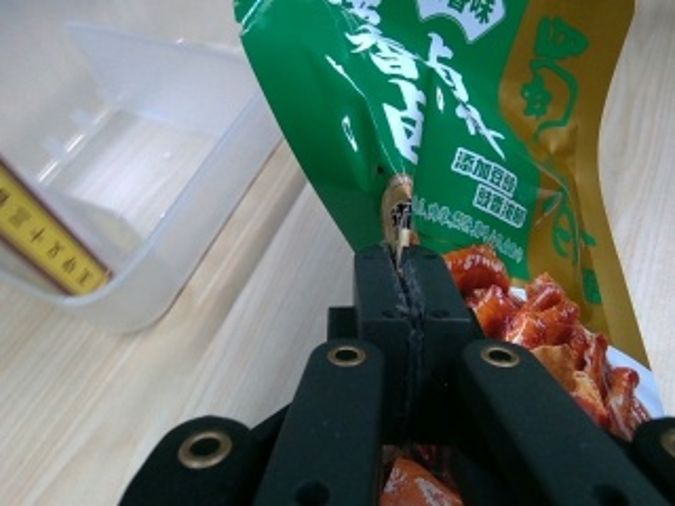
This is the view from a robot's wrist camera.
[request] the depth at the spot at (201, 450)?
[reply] 0.059 m
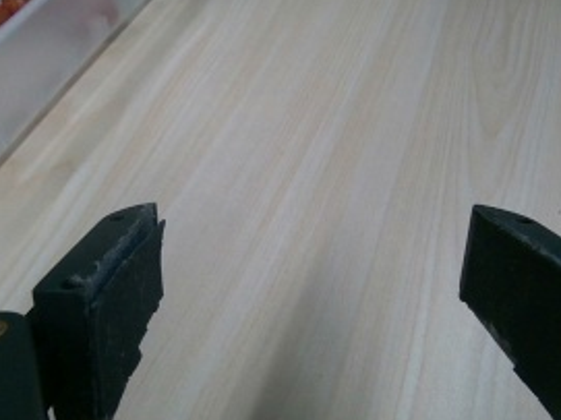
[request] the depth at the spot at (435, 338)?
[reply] 0.162 m
